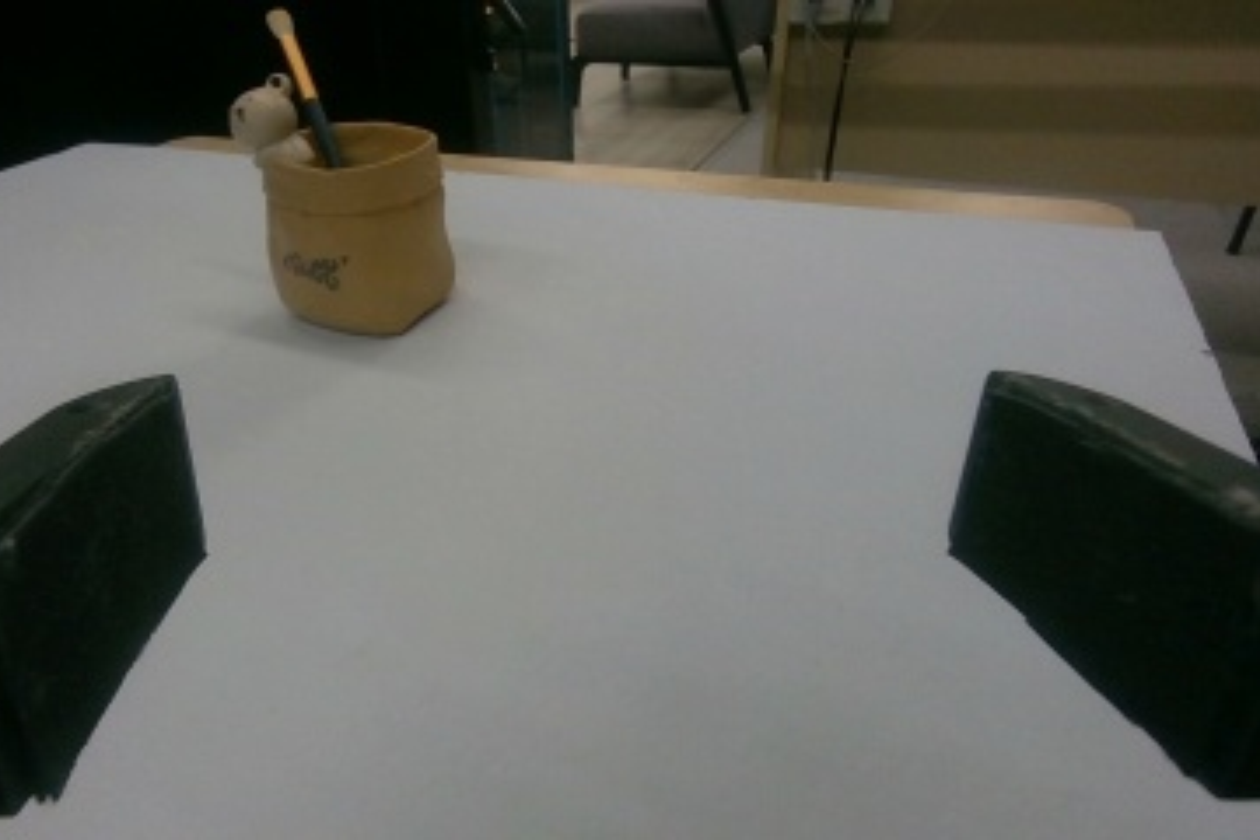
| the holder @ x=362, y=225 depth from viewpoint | 0.314 metres |
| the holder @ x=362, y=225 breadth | 0.078 metres |
